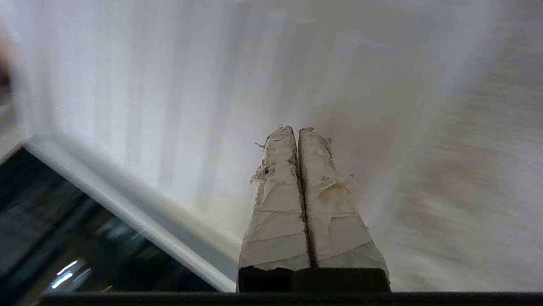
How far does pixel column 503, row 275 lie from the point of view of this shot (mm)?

~205mm

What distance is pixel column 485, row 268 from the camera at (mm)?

~211mm

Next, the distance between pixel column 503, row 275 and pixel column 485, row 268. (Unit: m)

~0.011m

